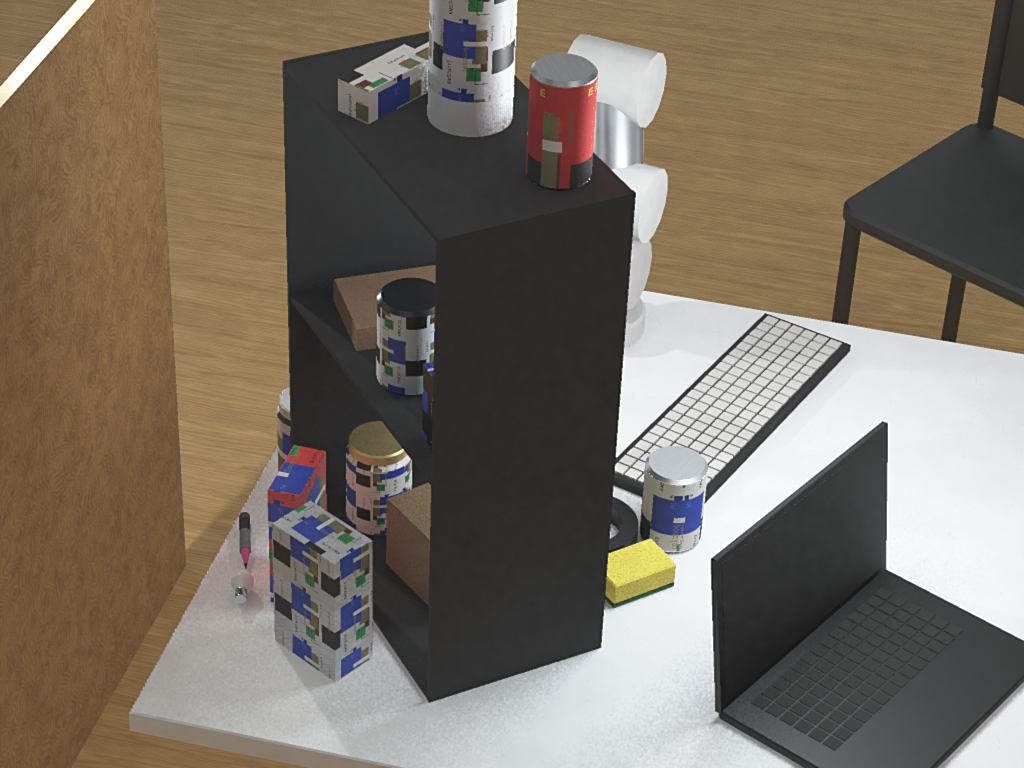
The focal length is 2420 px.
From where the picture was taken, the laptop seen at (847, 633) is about 2.76 metres away.
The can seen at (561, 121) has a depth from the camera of 2.35 metres.
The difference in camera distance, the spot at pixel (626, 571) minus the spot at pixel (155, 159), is -0.60 metres.
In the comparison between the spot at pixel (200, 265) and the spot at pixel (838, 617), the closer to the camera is the spot at pixel (838, 617).
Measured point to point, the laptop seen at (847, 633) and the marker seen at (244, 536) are 0.71 metres apart.
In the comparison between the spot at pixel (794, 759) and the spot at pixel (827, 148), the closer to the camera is the spot at pixel (794, 759).
